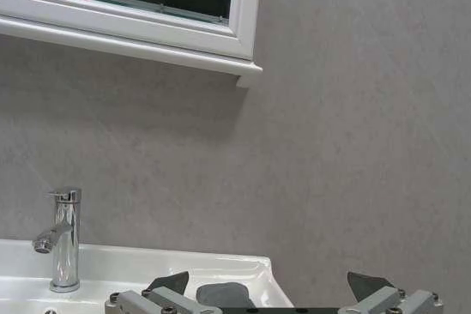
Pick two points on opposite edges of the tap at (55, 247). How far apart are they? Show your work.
Physical span ≈ 19.2 cm
Opposite edges: (55, 291), (57, 189)
Apparent span = √((57 − 55)² + (291 − 189)²) = 102 px
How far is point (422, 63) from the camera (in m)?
0.798
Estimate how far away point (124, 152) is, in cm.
68.9
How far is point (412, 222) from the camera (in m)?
0.838
